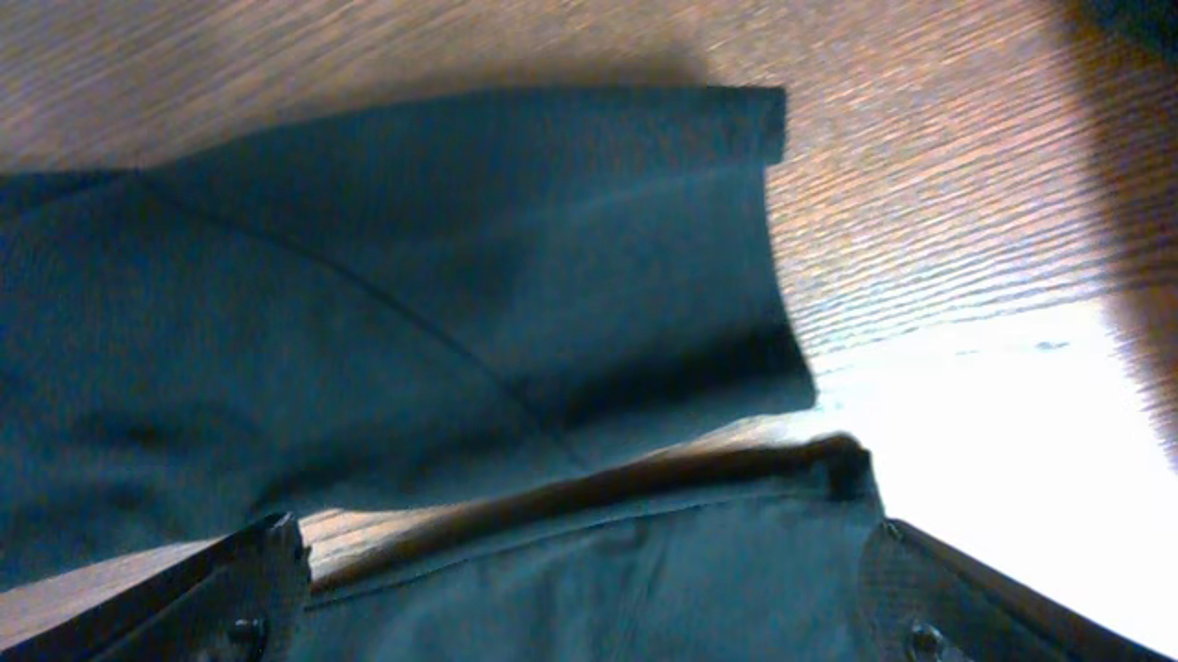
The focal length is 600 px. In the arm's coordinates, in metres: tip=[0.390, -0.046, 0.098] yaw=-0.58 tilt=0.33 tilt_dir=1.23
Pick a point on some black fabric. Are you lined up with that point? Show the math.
Black fabric: at (418, 304)
Going straight down, the gripper lands at: (611, 397)
Offset right in the image ≈ -0.065 m
Offset up in the image ≈ 0.030 m
Image right, in the arm's axes = (cos(yaw), sin(yaw)) = (cos(-0.58), sin(-0.58)) = (0.836, -0.548)
Image up, in the arm's axes = (-sin(yaw), cos(yaw)) = (0.548, 0.836)
Move = offset right × image right + offset up × image up = -0.065 × (0.836, -0.548) + 0.030 × (0.548, 0.836) = (-0.038, 0.061) m
Goal = tip + move = (0.390, -0.046) + (-0.038, 0.061) = (0.352, 0.015) m
Length of the move = √((-0.038)² + 0.061²) = 0.072 m
Lined up (within 0.02 m)? 0.072 ≥ 0.02, so no
